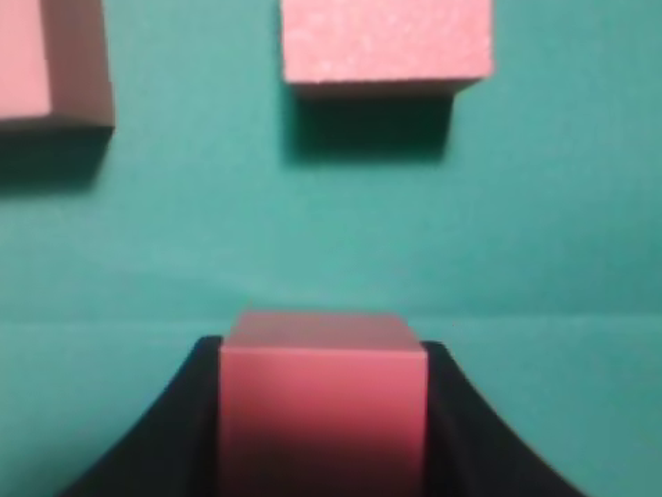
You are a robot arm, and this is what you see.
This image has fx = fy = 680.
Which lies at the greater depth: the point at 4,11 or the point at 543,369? The point at 543,369
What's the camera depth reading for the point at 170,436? 8.7 cm
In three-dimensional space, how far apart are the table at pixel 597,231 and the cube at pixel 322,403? 6.8 cm
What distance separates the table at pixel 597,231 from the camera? 13.4 cm
